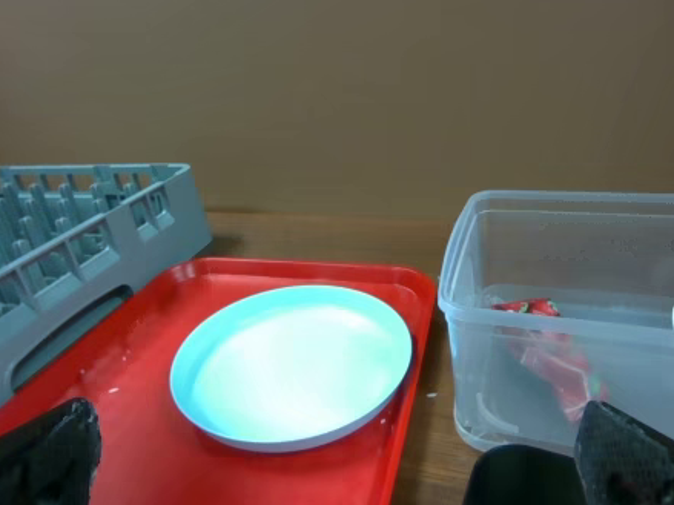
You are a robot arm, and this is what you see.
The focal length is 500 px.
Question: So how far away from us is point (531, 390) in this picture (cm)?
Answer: 28.2 centimetres

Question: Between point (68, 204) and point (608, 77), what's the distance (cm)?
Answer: 64.0 centimetres

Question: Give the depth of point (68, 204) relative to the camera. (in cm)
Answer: 63.1 centimetres

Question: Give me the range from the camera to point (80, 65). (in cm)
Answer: 70.7 centimetres

